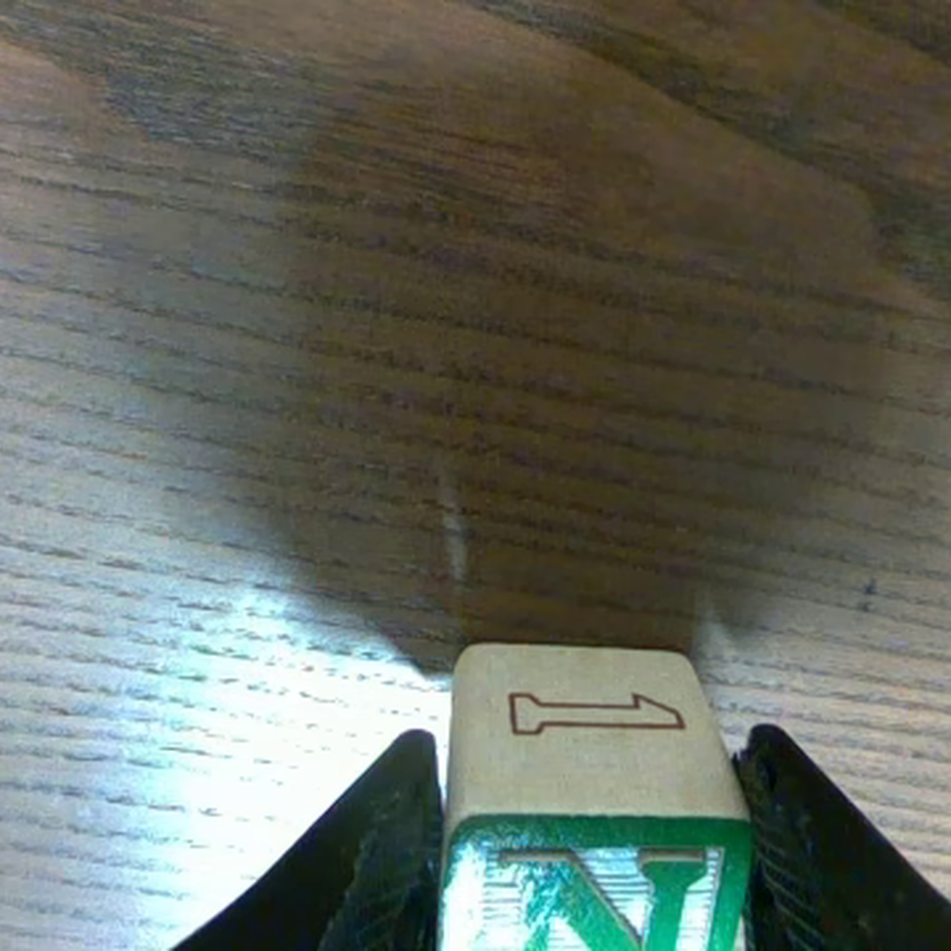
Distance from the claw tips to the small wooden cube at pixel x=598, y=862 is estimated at 2 cm.
